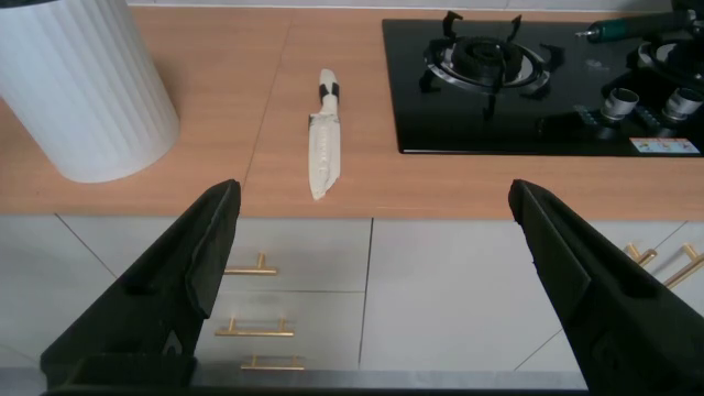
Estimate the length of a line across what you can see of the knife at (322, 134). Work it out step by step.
Actual size ~ 4.3 cm
Opposite edges: (309, 134), (340, 134)
Size in pixels = 340 - 309 = 31 px
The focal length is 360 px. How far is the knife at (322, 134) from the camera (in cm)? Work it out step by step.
Depth = focal length * actual size / size in pixels = 360 * 4.3 / 31 = 49.9 cm
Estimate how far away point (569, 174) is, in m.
0.48
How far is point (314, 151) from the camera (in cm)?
47.8
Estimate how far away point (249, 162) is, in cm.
47.3
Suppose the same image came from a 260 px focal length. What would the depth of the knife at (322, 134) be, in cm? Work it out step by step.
Depth = focal length * actual size / size in pixels = 260 * 4.3 / 31 = 36.1 cm
